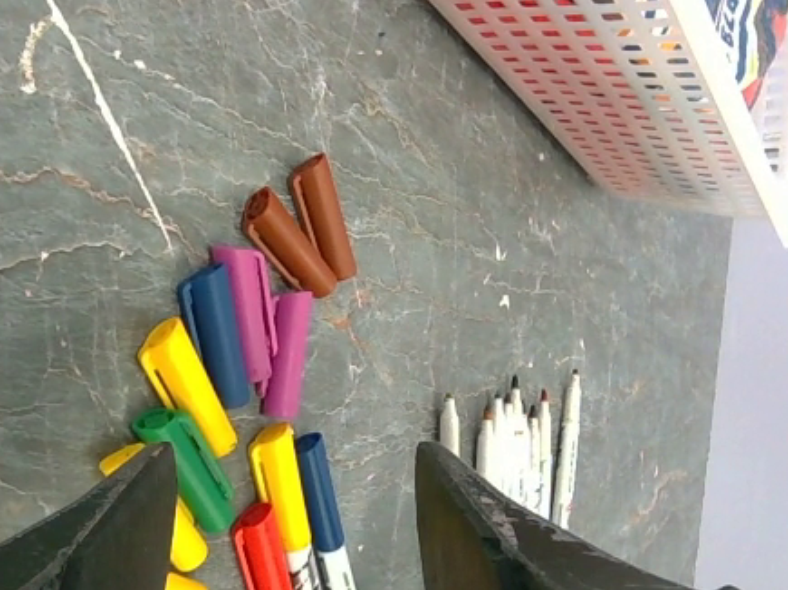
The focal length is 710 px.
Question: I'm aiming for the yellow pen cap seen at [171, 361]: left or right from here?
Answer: With respect to the fingers, the yellow pen cap seen at [171, 361] is located on the left.

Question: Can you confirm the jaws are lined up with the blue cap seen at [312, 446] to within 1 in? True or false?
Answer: false

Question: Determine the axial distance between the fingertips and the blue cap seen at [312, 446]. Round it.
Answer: Projected onto the approach axis, the distance from the fingertips to the blue cap seen at [312, 446] comes to 2 in.

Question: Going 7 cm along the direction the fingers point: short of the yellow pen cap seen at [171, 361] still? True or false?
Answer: false

